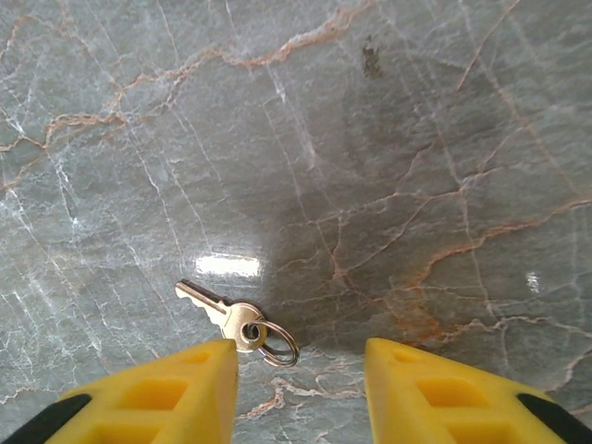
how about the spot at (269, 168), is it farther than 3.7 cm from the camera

Yes.

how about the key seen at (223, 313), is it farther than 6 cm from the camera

Yes.

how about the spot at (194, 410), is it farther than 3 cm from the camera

Yes.

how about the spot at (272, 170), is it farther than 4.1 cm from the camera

Yes.

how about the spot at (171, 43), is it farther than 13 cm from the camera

No.

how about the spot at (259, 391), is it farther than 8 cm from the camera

Yes.

